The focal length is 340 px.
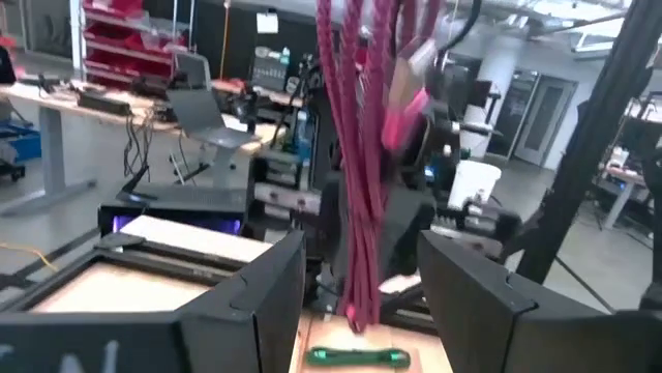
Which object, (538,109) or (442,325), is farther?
(538,109)

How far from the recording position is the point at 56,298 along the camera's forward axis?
0.49 m

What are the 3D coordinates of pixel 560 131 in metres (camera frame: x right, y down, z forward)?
(3.254, -0.838, 4.764)

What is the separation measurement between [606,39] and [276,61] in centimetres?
455.8

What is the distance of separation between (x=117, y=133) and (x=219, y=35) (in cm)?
193.0

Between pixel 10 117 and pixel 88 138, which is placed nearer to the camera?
pixel 10 117

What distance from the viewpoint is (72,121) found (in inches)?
158.23

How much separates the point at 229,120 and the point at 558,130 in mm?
4673

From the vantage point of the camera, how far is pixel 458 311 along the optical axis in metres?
0.08

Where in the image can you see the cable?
(356, 187)

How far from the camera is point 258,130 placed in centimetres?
226.1

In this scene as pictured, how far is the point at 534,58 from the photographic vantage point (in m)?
4.64

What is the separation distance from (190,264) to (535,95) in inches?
207.96

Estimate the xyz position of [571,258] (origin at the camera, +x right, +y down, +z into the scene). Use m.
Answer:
(2.132, 0.619, 2.970)

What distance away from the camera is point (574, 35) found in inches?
178.87

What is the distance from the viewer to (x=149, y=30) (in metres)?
4.65

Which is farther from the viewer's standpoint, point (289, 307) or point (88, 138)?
point (88, 138)

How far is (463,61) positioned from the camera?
4668 mm
